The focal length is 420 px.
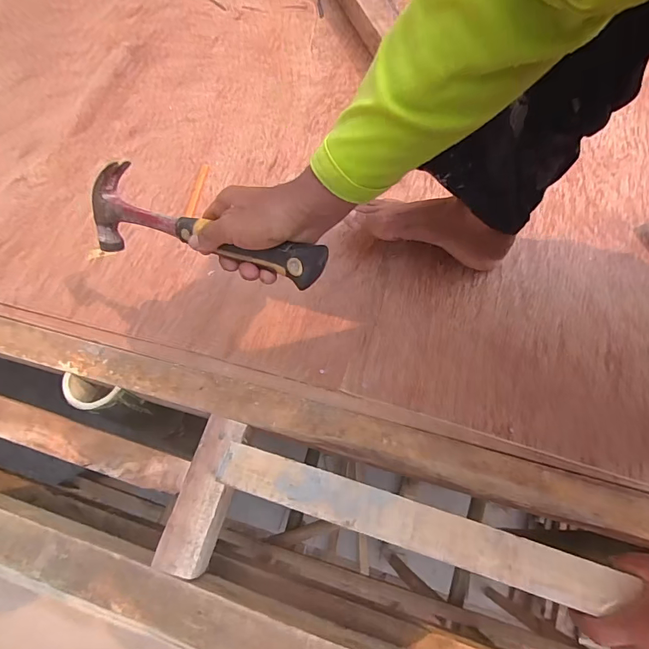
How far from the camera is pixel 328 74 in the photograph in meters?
0.745

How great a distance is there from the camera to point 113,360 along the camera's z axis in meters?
0.562

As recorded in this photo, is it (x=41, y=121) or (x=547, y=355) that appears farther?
(x=41, y=121)

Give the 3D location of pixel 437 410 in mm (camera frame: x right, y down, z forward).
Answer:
(136, 103, 511)

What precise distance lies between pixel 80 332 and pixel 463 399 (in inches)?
20.18

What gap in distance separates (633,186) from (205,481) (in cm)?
72.3

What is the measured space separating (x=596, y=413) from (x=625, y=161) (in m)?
0.402

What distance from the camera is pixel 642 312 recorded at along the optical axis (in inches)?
21.53

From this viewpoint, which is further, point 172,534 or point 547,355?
point 547,355

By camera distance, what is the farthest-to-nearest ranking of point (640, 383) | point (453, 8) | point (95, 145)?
point (95, 145), point (640, 383), point (453, 8)

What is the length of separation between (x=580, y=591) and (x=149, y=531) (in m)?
0.592

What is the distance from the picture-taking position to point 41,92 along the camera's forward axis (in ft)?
2.504

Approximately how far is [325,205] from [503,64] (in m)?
0.151

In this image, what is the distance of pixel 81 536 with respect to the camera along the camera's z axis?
19.48 inches

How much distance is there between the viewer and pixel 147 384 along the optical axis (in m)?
0.549

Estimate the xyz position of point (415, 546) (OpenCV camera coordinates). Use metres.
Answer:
(0.088, 0.215, 0.412)

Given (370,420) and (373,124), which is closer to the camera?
(373,124)

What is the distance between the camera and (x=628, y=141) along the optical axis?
2.156 feet

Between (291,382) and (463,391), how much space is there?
212 millimetres

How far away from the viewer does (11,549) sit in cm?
47.9

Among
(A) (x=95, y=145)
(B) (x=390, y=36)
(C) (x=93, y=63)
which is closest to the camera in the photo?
(B) (x=390, y=36)

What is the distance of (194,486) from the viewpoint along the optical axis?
0.497 m

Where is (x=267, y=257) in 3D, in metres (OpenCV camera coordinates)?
(-0.051, -0.060, 0.382)
